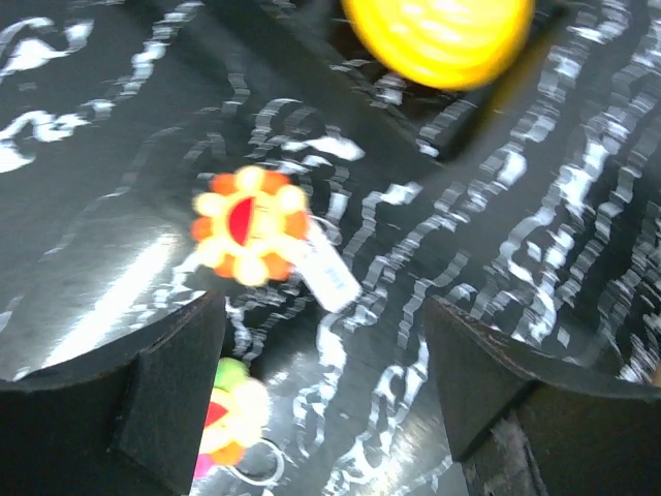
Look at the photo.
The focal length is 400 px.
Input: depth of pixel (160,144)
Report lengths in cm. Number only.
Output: 24.1
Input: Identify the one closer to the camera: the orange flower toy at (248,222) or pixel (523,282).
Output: orange flower toy at (248,222)
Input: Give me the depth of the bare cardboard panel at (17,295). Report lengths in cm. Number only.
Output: Not found
